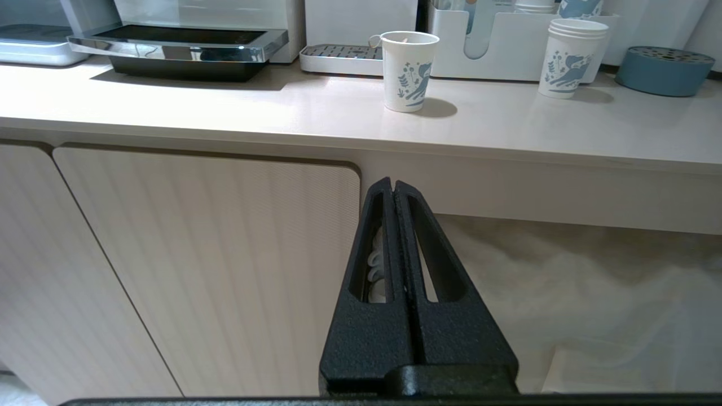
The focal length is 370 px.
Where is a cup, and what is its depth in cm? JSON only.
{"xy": [409, 45], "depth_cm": 43.0}
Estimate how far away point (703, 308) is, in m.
0.667
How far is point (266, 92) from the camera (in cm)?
53.7
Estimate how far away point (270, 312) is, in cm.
62.2
